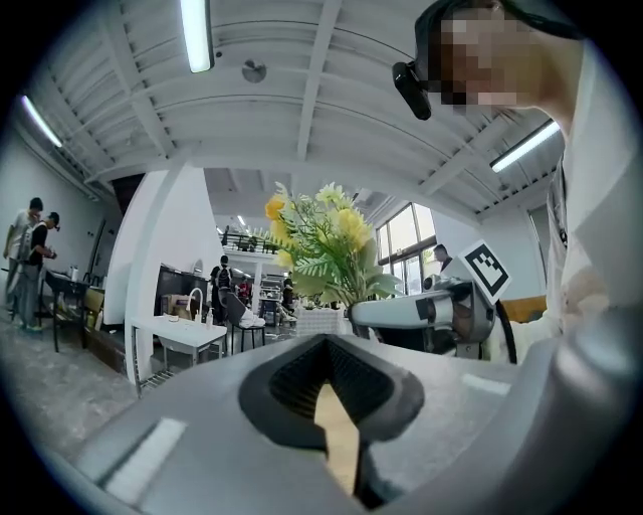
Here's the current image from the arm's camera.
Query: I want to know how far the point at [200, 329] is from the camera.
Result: 98 cm or so.
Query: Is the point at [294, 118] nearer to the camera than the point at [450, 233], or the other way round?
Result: That's the point at [294, 118].
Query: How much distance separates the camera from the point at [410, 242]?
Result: About 492 cm from the camera.
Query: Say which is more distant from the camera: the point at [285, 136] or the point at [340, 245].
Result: Looks like the point at [285, 136].
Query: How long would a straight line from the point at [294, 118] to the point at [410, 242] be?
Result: That's roughly 508 cm.
